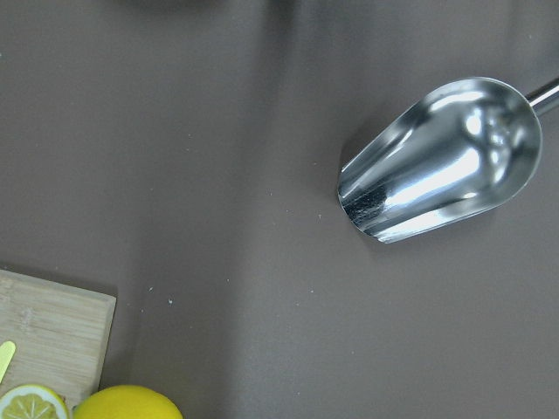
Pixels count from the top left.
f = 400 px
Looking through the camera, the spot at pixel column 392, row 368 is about 34.2 centimetres away.
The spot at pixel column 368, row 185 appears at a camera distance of 32.5 centimetres.
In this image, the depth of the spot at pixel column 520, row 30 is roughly 33.1 centimetres.
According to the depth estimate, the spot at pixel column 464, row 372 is 34.2 centimetres from the camera.
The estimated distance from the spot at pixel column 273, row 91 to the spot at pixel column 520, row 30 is 20.8 centimetres.
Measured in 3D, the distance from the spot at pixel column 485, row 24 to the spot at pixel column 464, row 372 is 29.1 centimetres.
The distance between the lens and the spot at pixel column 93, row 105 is 33.6 centimetres.
